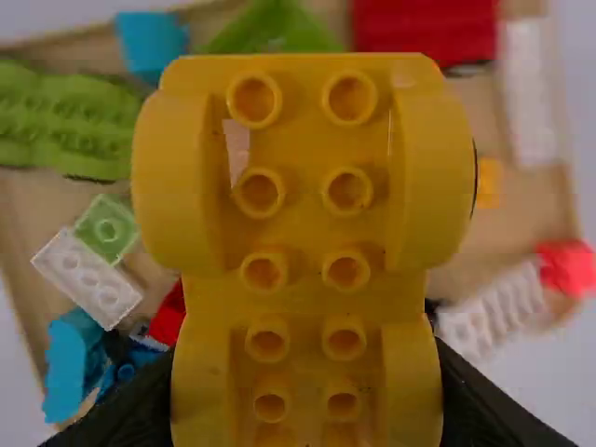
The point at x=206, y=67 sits 6.5 centimeters from the camera.
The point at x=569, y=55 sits 25.8 centimeters from the camera.
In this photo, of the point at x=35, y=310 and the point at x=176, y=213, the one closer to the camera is the point at x=176, y=213.
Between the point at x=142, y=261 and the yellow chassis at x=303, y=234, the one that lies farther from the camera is the point at x=142, y=261.
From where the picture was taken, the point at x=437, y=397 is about 6.9 centimeters away.
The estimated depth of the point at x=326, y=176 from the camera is 6.6 centimeters.
